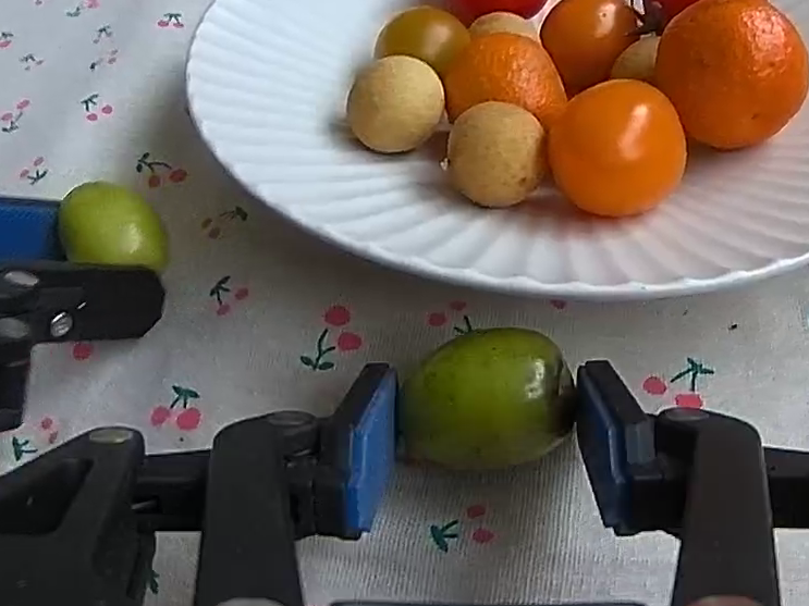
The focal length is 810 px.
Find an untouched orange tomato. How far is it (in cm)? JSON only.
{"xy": [615, 146], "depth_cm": 18.1}
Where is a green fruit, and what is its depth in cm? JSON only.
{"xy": [489, 400], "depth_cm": 13.0}
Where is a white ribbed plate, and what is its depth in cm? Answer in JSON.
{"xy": [277, 52], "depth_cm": 23.3}
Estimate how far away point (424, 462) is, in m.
0.164
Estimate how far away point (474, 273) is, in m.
0.139
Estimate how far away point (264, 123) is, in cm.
20.1
